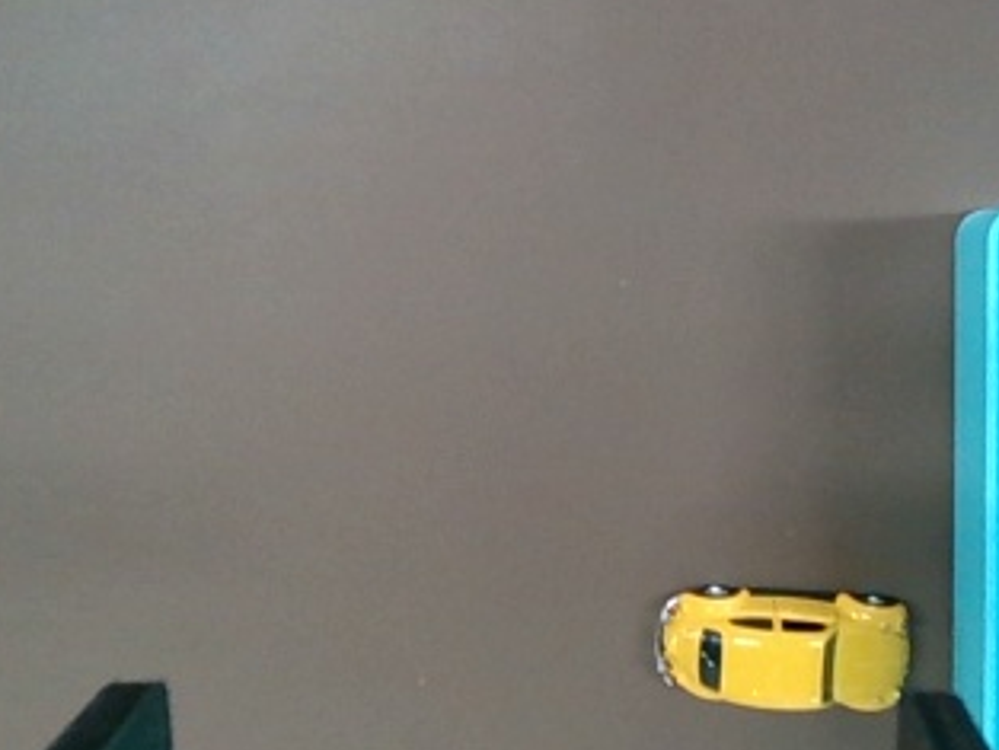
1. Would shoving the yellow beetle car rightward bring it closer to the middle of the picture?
no
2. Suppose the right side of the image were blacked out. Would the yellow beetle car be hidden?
yes
